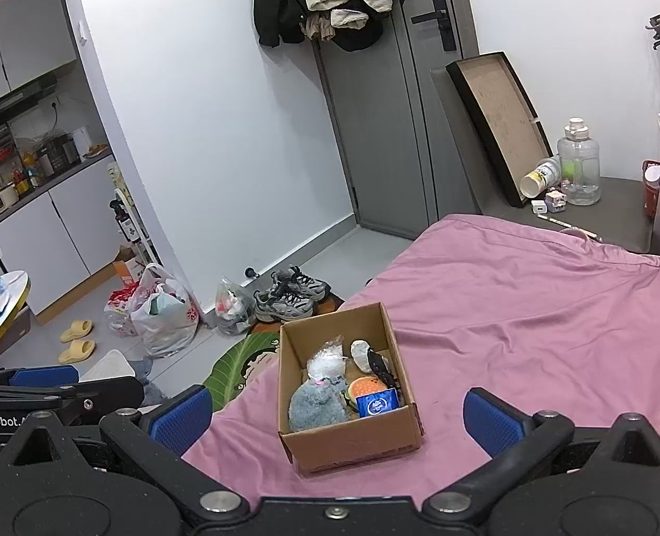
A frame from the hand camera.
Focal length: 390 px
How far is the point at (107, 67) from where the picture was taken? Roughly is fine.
approximately 42 in
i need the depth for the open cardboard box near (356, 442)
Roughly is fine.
approximately 17 in
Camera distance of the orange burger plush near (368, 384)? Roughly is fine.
approximately 21 in
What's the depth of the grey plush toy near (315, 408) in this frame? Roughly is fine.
approximately 18 in
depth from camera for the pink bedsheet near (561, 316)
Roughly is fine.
approximately 21 in
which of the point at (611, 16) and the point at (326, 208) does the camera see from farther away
the point at (326, 208)
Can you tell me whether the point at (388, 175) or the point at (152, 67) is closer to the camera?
the point at (152, 67)
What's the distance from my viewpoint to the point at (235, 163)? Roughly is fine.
approximately 60 in
